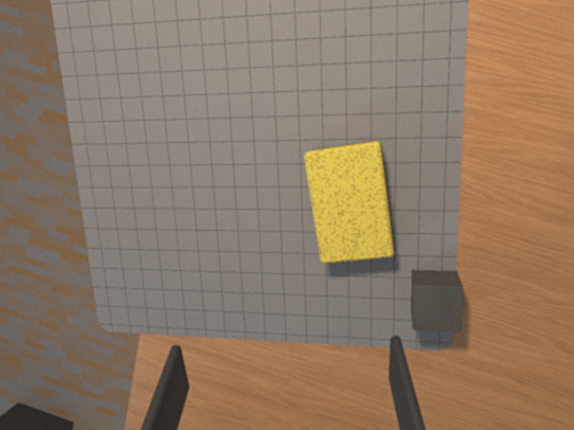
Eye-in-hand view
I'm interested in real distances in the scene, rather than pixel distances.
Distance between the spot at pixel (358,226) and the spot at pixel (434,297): 8.3 centimeters
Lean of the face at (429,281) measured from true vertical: 1°
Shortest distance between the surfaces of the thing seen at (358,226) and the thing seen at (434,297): 2.7 centimeters
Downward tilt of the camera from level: 72°
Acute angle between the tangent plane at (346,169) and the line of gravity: 90°
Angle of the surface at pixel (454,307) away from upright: 90°
